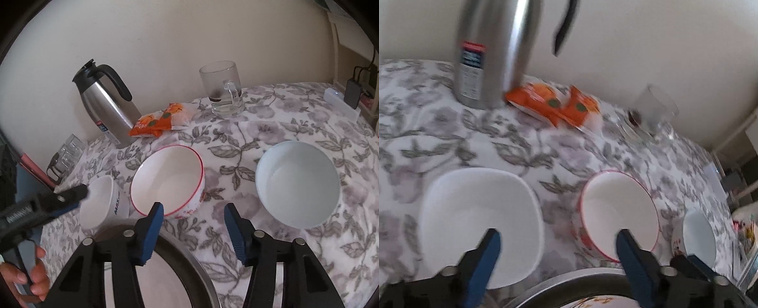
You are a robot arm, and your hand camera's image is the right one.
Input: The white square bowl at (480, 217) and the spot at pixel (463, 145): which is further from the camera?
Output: Probably the spot at pixel (463, 145).
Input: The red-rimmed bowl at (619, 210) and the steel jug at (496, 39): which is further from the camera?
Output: Probably the red-rimmed bowl.
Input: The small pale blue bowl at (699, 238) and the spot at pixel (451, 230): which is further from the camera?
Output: Probably the small pale blue bowl at (699, 238).
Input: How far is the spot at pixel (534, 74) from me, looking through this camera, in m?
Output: It's about 0.435 m away.
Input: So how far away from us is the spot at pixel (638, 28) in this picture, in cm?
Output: The spot at pixel (638, 28) sits about 34.7 cm away.
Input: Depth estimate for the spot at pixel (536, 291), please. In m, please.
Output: 0.129 m or so.
